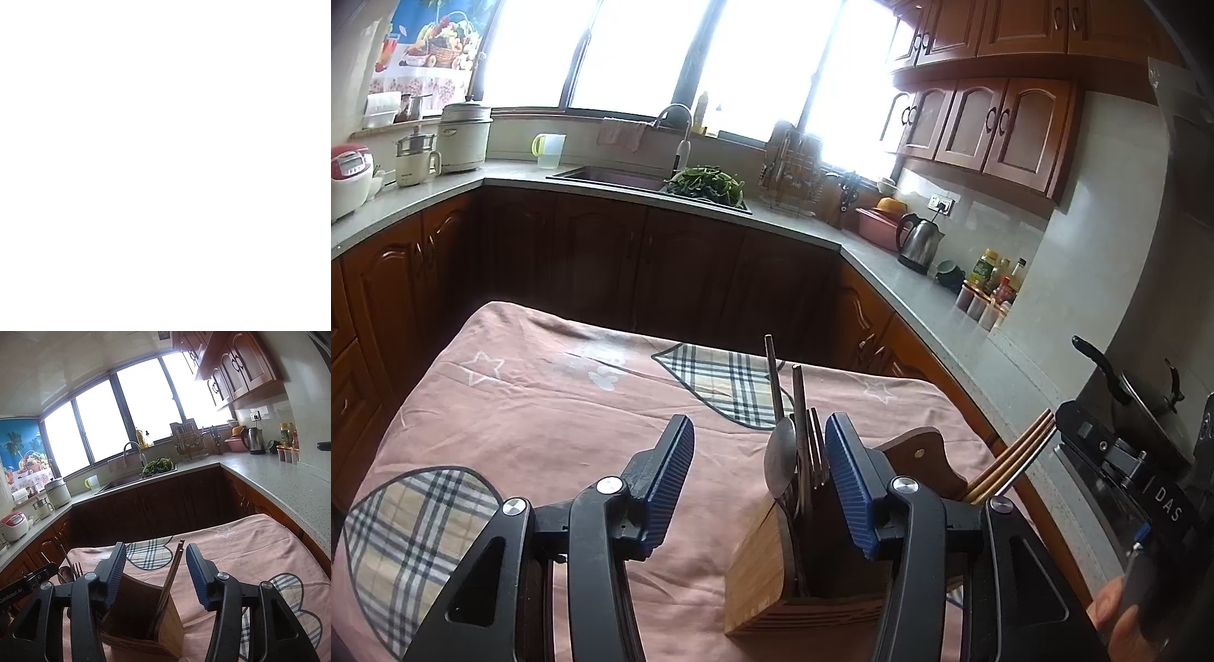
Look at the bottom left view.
1. how far is point (x=23, y=552) from the pink tablecloth seen at (x=265, y=555) in real life
1.32 metres
2. In the actual world, the chopsticks seen at (x=169, y=582) is how far from point (x=177, y=373)?
2.20 metres
3. The pink tablecloth seen at (x=265, y=555) vs point (x=177, y=373), which is nearer the lens?
the pink tablecloth seen at (x=265, y=555)
4. Need to know the nearer one: point (x=86, y=399) or point (x=119, y=501).
point (x=119, y=501)
5. Can you tell how far the chopsticks seen at (x=169, y=582) is from the camera?
0.14 metres
6. Looking at this photo, what's the depth of point (x=222, y=587)?
0.07 metres
